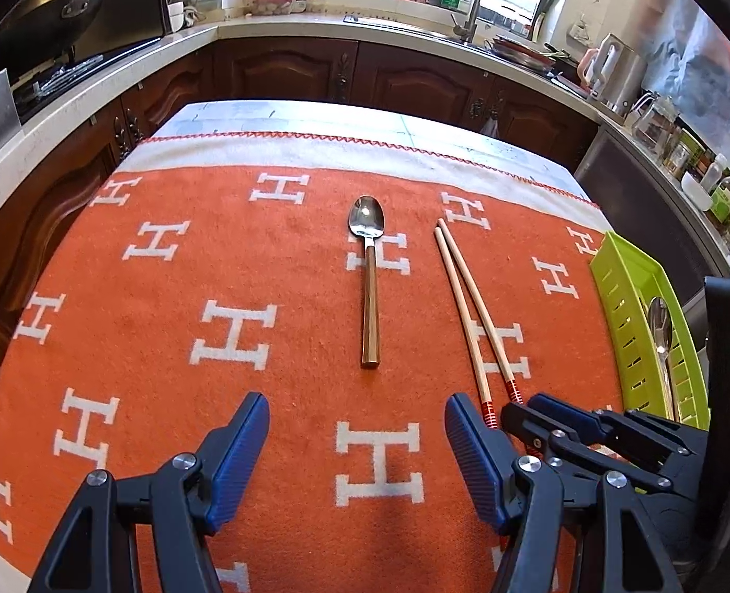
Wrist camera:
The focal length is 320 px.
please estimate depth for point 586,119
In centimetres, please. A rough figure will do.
69 cm
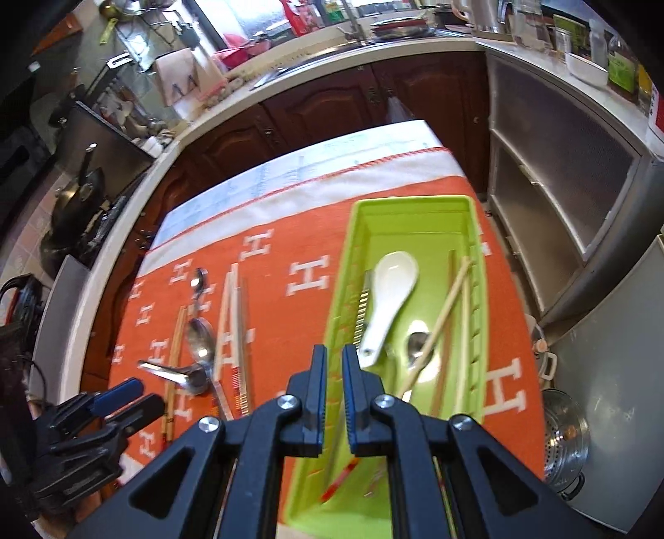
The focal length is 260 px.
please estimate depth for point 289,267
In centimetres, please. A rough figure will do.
30 cm
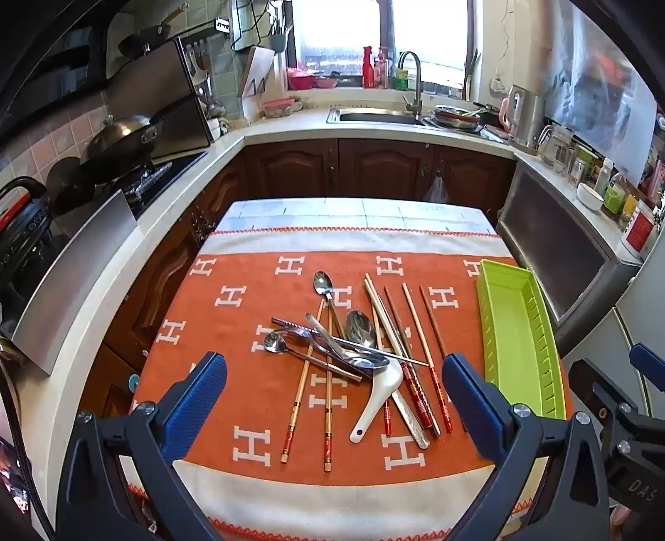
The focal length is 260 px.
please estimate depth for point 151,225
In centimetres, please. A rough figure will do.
40 cm
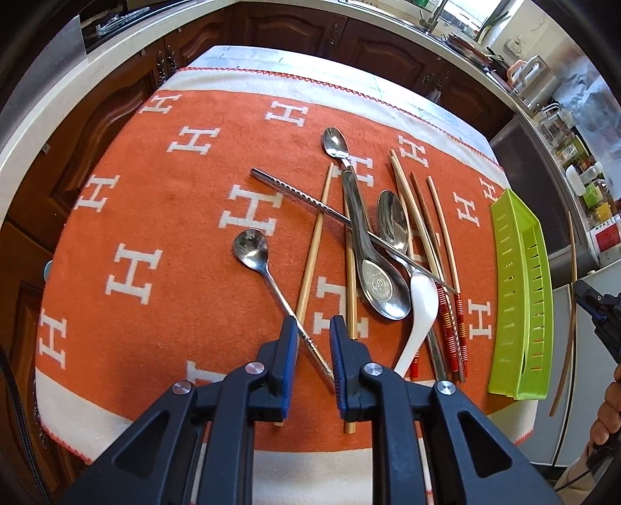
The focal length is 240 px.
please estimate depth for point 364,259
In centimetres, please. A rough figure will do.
19 cm
